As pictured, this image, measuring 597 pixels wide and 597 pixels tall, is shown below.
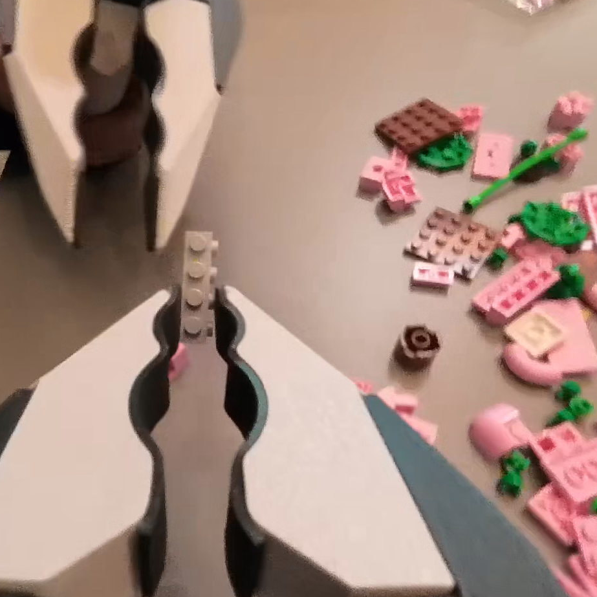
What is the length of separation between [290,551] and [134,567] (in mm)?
21

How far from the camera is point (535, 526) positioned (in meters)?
0.19

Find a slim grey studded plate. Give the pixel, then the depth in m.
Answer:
(199, 288), 0.149 m

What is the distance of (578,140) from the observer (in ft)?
0.94

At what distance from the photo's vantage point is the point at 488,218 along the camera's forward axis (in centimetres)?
27.3

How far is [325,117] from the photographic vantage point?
0.32 m

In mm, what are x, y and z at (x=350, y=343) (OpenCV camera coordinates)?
(19, 20, 227)

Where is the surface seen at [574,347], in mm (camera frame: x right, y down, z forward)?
(102, 21, 225)

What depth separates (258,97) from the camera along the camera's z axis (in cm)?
32.5

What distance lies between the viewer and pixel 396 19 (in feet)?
1.24

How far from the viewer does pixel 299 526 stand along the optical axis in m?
0.07

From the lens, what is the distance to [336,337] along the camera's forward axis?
22.8cm
